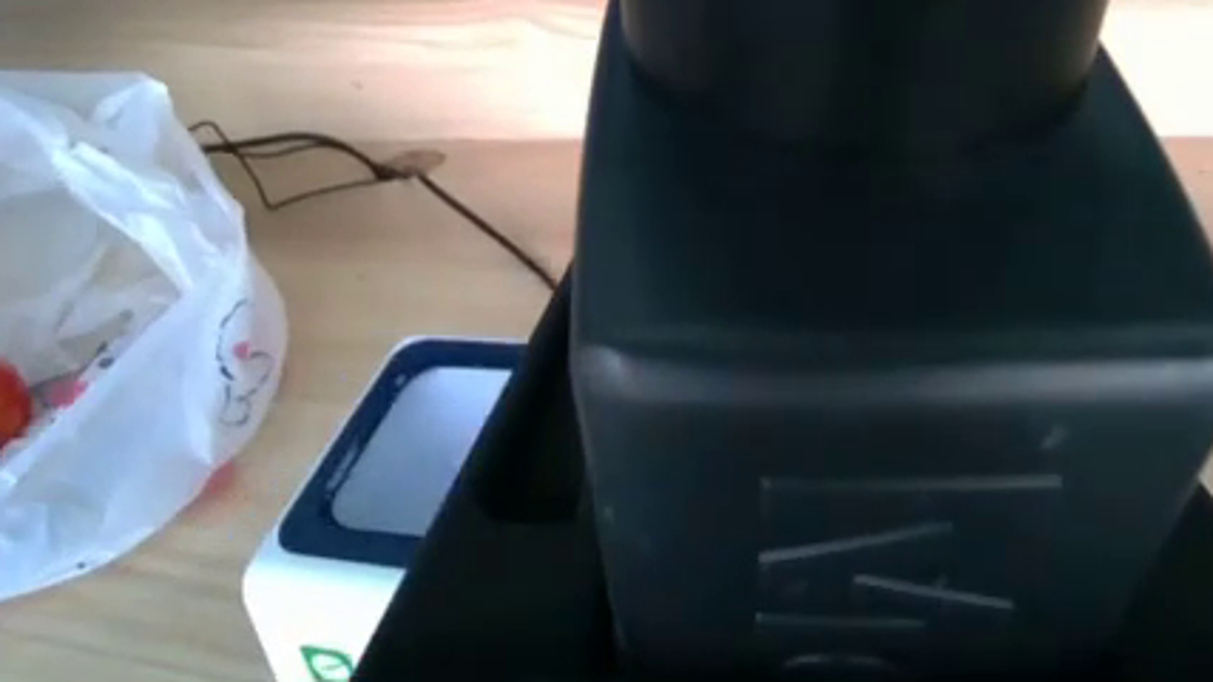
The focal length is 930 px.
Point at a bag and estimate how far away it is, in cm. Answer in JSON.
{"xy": [112, 191], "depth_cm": 42.4}
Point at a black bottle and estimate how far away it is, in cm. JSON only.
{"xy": [913, 359], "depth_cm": 5.2}
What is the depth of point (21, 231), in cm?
50.0
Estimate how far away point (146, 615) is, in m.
0.326
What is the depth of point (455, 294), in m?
0.474
